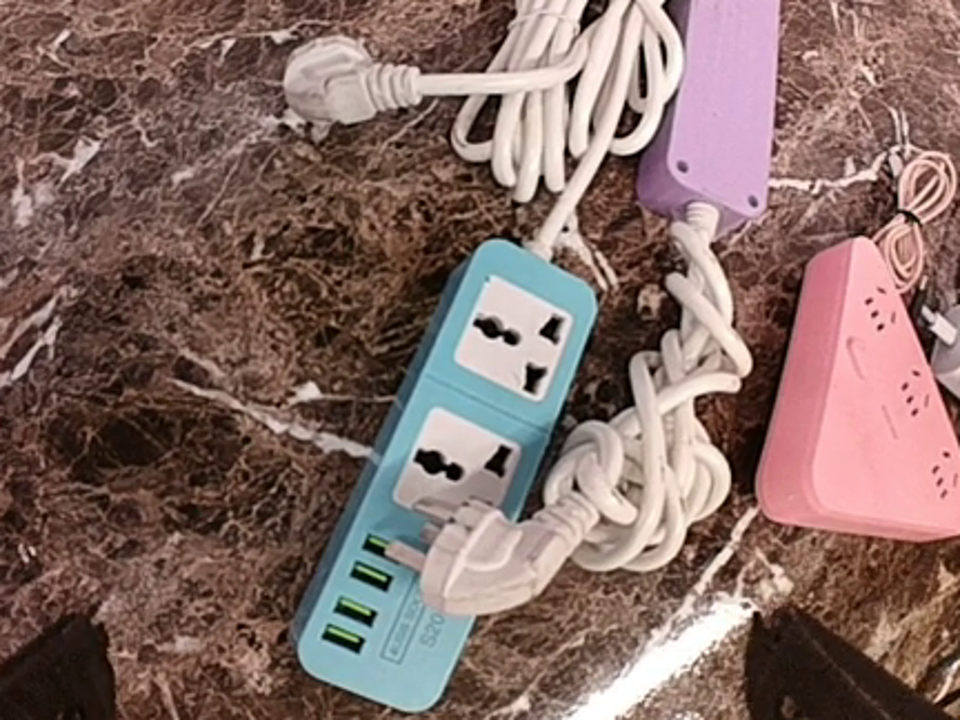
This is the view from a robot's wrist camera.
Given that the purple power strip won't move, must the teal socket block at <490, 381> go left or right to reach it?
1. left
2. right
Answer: 2. right
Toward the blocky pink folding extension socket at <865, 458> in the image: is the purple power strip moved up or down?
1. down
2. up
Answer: 1. down
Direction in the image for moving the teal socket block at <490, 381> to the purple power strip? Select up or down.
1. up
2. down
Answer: 1. up
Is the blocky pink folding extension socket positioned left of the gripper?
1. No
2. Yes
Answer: 1. No
